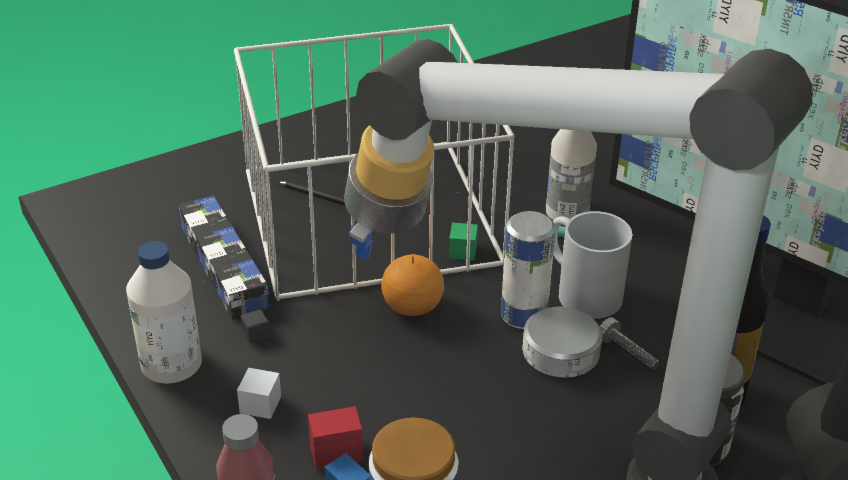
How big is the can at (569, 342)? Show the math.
Actual size: about 8.4 cm
Endpoints: (523, 342), (601, 342)
Size in the image = 601 - 523 = 78 px
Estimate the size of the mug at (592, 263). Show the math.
Actual size: about 12.0 cm
Endpoints: (592, 212), (592, 317)
Size in the image = 317 - 212 = 105 px
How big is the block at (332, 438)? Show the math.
Actual size: about 5.1 cm
Endpoints: (310, 442), (361, 433)
Size in the image = sqrt((361 - 310)^2 + (442 - 433)^2) = 52 px
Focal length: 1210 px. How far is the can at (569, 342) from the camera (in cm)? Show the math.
Distance = focal length * actual size / size in the image = 1210 * 8.4 / 78 = 130.3 cm
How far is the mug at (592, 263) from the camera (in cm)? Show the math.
Distance = focal length * actual size / size in the image = 1210 * 12.0 / 105 = 138.3 cm
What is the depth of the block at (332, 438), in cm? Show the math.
Distance = focal length * actual size / size in the image = 1210 * 5.1 / 52 = 118.7 cm
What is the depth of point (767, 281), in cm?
142.8
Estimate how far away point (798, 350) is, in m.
1.335
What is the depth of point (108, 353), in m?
1.337
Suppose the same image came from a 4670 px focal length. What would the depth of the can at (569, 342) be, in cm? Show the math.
Distance = focal length * actual size / size in the image = 4670 * 8.4 / 78 = 502.9 cm
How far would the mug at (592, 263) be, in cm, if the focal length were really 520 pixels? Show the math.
Distance = focal length * actual size / size in the image = 520 * 12.0 / 105 = 59.4 cm
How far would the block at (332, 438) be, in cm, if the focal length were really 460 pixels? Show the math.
Distance = focal length * actual size / size in the image = 460 * 5.1 / 52 = 45.1 cm
